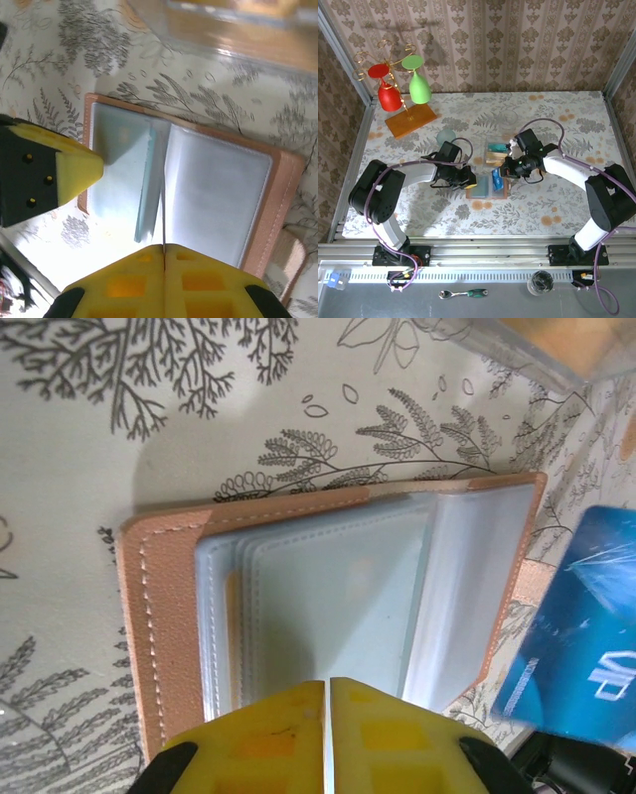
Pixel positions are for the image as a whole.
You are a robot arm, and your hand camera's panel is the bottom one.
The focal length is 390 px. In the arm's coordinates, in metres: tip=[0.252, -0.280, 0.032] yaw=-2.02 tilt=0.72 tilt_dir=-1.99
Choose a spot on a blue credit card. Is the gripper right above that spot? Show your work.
Blue credit card: at (582, 636)
Going straight down, the gripper lands at: (287, 663)
Gap right in the image: about 0.079 m
Gap up in the image: about -0.005 m (as if seen from straight overhead; perspective puts the point's pixel above the landing spot)
Image right, in the arm's axes = (cos(yaw), sin(yaw)) = (cos(-2.02), sin(-2.02)) = (-0.434, -0.901)
Image up, in the arm's axes = (-sin(yaw), cos(yaw)) = (0.901, -0.434)
Move = gap right * image right + gap up * image up = 0.079 * (-0.434, -0.901) + (-0.005) * (0.901, -0.434) = (-0.039, -0.069) m
New position = tip + move = (0.252, -0.280) + (-0.039, -0.069) = (0.213, -0.349) m
Distance to move = sqrt((-0.039)^2 + (-0.069)^2) = 0.079 m
Lined up (within 0.02 m)? 0.079 >= 0.02, so no
